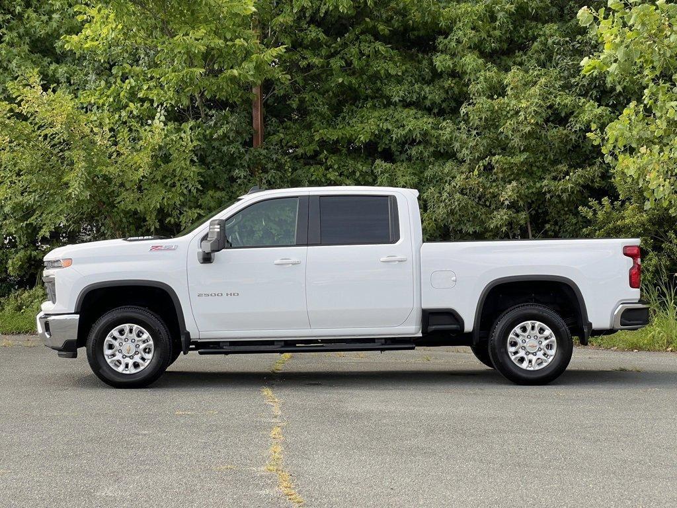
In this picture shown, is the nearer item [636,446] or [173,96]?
[636,446]

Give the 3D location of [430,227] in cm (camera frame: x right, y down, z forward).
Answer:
(167, -48, 1805)

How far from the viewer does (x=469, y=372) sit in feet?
39.0

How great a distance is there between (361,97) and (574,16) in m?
4.53

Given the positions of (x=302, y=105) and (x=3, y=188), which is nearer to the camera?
(x=3, y=188)

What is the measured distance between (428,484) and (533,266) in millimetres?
4637

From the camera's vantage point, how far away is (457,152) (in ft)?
60.5

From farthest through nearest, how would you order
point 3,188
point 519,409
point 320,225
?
point 3,188 → point 320,225 → point 519,409

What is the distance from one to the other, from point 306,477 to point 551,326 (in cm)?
475

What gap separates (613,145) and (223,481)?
1174cm

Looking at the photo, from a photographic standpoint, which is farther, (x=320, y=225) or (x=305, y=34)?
(x=305, y=34)

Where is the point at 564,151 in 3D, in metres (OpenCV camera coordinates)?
(4.12, -1.87, 18.06)

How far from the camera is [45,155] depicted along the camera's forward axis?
16.2 metres

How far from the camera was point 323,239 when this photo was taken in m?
10.4

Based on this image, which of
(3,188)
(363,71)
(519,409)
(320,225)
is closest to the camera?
(519,409)

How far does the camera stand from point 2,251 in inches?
741

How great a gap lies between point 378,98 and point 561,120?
357 centimetres

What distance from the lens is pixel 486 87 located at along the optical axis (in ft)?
59.3

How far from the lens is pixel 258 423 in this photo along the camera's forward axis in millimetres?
8164

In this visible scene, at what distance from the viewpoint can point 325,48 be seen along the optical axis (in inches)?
754

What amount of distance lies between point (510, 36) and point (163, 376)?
443 inches

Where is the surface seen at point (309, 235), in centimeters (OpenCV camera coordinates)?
(-31, -19, 1038)

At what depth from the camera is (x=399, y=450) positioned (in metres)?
7.07
